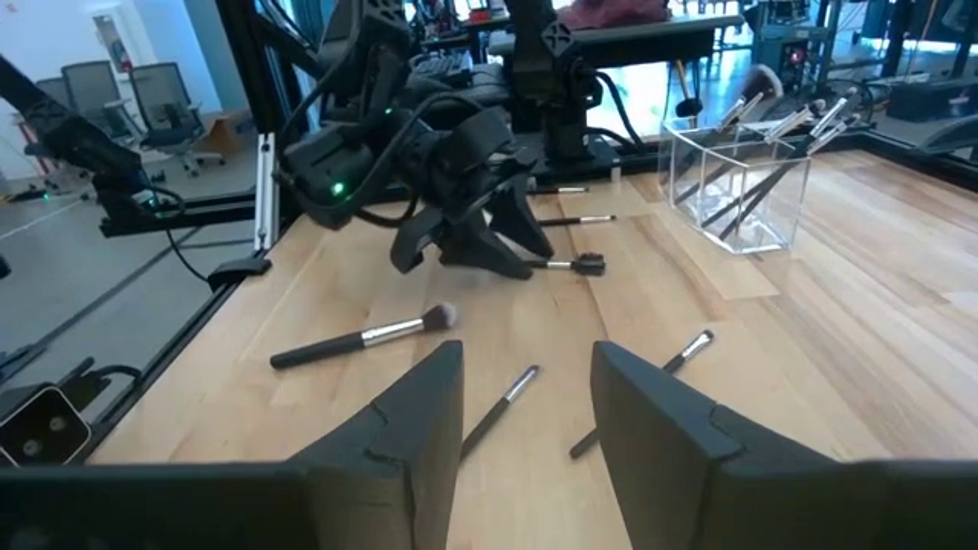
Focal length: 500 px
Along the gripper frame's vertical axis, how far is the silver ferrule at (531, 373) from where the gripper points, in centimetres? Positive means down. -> 11.3
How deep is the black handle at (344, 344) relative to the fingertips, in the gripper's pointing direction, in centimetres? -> 22.8
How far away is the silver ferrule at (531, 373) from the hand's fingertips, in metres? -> 0.215
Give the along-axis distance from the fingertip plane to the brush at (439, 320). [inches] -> 9.7
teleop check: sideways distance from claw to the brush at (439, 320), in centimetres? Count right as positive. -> -4.5
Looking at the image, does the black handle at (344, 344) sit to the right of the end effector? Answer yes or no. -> no
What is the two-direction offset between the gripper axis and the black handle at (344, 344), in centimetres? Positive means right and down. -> -11.3, 11.7
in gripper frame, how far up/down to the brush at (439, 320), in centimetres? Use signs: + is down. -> 10.6
